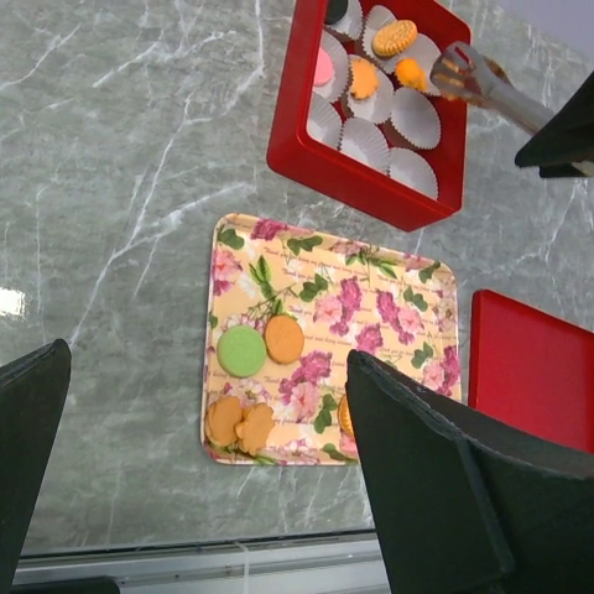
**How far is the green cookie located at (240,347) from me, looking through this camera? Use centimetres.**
Roughly 41.5 centimetres

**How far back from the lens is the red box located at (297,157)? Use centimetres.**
Roughly 44.2 centimetres

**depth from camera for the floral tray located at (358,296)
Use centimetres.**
Roughly 48.8 centimetres

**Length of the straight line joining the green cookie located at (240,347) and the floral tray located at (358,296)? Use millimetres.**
Roughly 148 millimetres

